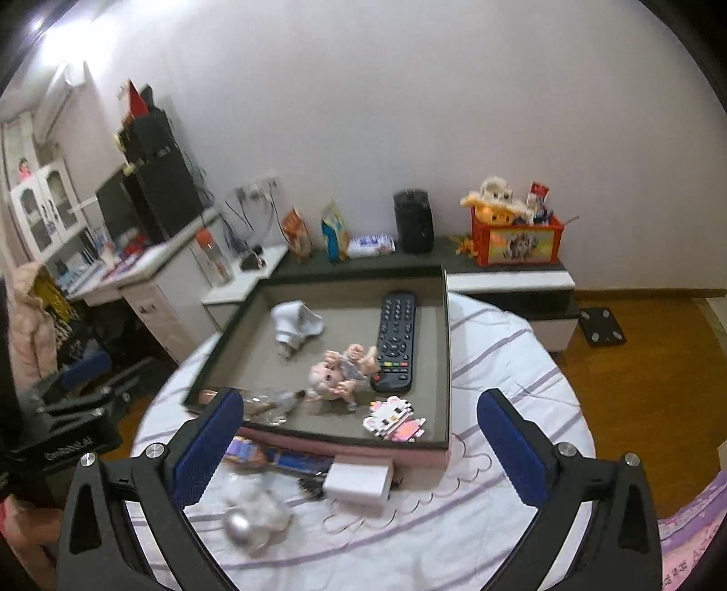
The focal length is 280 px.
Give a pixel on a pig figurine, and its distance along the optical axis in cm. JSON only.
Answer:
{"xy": [339, 373], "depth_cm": 27.6}

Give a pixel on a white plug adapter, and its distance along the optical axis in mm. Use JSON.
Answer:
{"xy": [359, 482], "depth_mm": 194}

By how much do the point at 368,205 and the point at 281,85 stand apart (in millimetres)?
635

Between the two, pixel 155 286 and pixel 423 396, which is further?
pixel 155 286

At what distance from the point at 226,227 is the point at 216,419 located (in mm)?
1390

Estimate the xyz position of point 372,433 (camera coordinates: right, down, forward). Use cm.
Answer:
(1.4, 11.9, 25.7)

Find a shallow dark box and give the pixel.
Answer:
[443, 346]

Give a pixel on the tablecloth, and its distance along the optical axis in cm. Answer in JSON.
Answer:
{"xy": [500, 378], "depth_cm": 26.6}

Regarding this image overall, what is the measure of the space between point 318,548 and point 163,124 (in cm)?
146.0

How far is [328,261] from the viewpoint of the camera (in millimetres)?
1157

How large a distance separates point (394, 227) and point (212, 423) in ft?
3.81

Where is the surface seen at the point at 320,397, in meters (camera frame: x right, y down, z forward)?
(-0.039, 0.088, 0.277)

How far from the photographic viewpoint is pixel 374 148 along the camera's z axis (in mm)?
942

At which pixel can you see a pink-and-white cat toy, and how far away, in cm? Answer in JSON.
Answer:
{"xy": [395, 421], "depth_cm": 23.5}

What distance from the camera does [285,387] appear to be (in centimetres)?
32.2

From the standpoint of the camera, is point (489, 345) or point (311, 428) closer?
point (311, 428)

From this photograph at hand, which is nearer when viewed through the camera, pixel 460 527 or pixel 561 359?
pixel 460 527

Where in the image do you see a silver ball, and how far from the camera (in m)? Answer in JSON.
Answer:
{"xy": [241, 525], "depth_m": 0.173}

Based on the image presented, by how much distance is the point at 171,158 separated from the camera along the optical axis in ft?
2.94

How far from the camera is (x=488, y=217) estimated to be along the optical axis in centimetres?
79.3

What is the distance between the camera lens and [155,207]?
0.86m

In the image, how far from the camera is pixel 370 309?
15.55 inches

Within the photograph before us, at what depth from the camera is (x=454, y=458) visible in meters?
0.22
